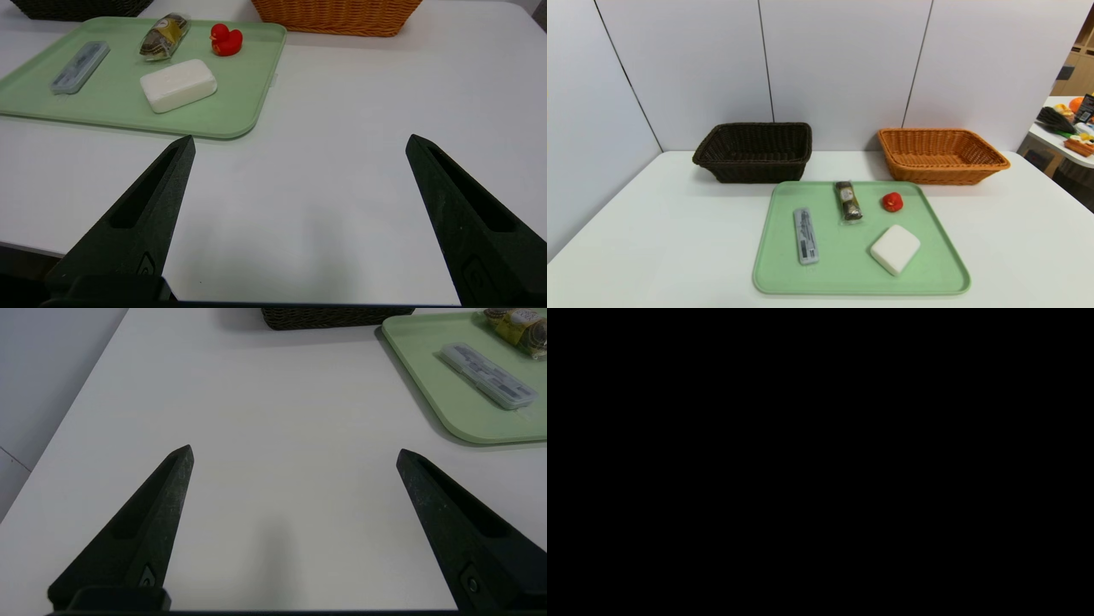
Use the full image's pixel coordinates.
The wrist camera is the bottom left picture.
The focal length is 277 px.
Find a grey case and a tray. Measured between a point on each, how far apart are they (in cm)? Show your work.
Grey case: pixel (486, 374), depth ~ 32.0 cm
Tray: pixel (453, 407), depth ~ 30.6 cm
Gap across the image ~ 6.4 cm
Depth gap = 32.0 - 30.6 = 1.4 cm
Distance = sqrt(gap across the image**2 + depth gap**2) = sqrt(6.4**2 + 1.4**2) = 6.6 cm
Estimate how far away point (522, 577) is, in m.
0.063
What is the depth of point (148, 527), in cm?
7.7
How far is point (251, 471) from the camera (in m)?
0.261
